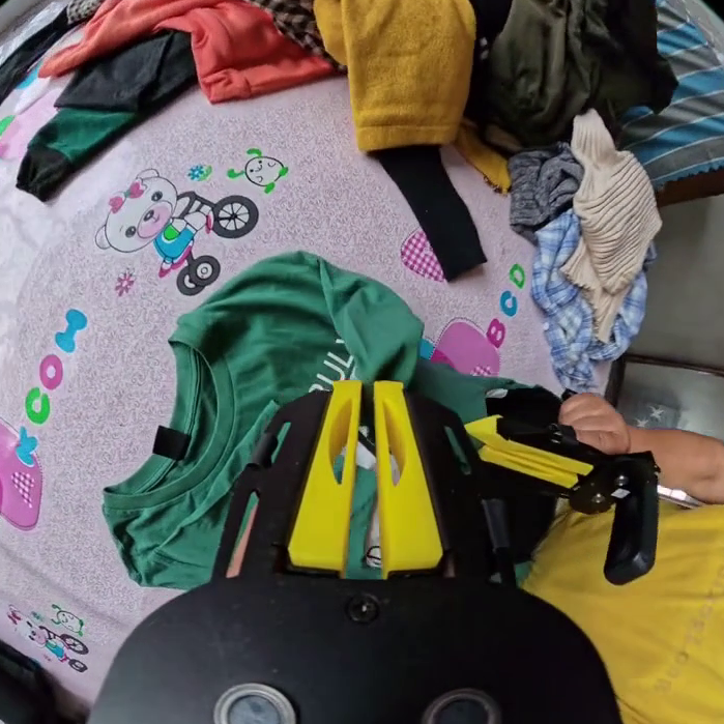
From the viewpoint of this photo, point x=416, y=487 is 7.6 centimeters away.
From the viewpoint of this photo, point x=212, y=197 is 25.4 centimeters away.
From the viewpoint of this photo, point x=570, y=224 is 35.9 centimeters away.
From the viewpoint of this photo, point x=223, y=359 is 25.6 centimeters away.
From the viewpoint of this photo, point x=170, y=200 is 23.7 centimeters away.
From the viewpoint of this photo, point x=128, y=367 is 22.4 centimeters away.
